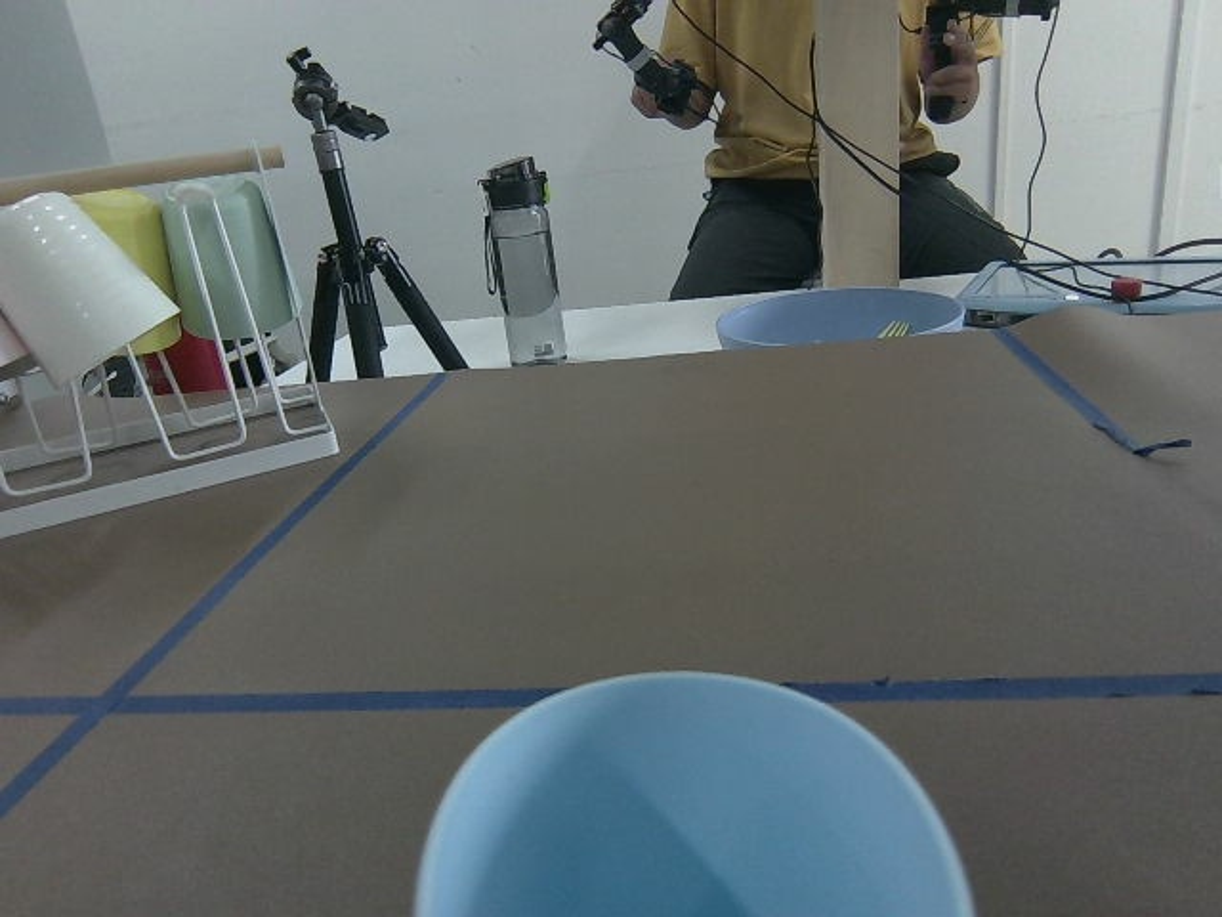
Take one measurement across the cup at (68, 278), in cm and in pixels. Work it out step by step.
Actual size ≈ 8.8 cm
Edge pixels: (17, 203), (117, 350)
Apparent size = √((117 − 17)² + (350 − 203)²) = 178 px
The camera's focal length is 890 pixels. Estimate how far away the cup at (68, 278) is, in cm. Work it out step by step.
Distance from the camera = focal length × actual size / apparent size = 890 × 8.8 / 178 = 44.0 cm
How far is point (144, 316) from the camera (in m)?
0.469
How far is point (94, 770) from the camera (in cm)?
28.3
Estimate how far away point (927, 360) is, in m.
0.572
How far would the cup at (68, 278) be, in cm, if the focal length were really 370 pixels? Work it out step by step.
Distance from the camera = focal length × actual size / apparent size = 370 × 8.8 / 178 = 18.3 cm
